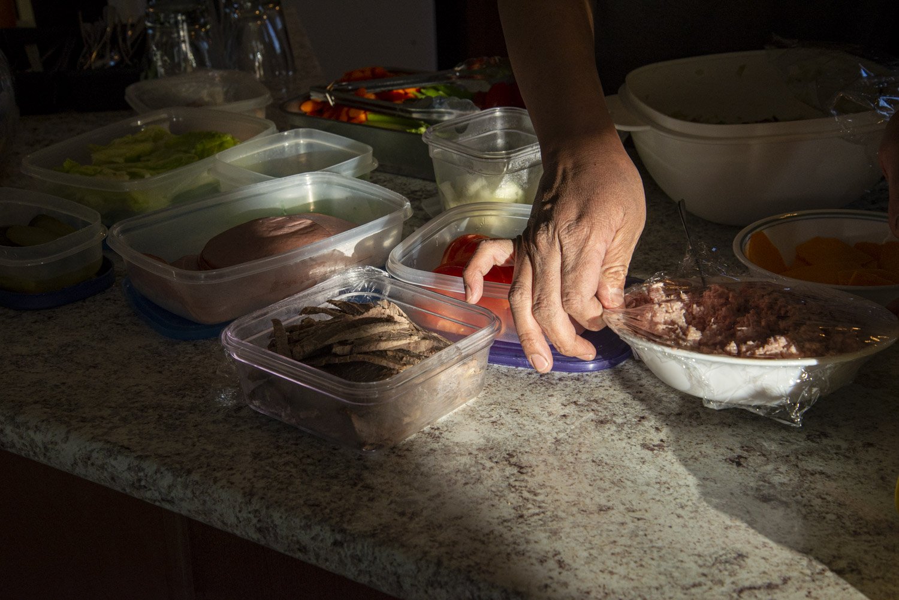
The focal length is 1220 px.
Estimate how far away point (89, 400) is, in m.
0.861
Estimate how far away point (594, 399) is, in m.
0.854
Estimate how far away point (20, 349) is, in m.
0.926
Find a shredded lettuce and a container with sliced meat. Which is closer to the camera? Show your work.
Shredded lettuce: pixel (149, 154), depth: about 117.5 cm
Container with sliced meat: pixel (361, 359), depth: about 80.2 cm
Depths: 80.2 < 117.5
Closer to the camera: container with sliced meat
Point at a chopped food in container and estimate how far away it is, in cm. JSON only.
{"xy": [257, 266], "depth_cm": 92.5}
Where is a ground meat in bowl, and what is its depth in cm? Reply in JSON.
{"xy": [741, 319], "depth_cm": 80.7}
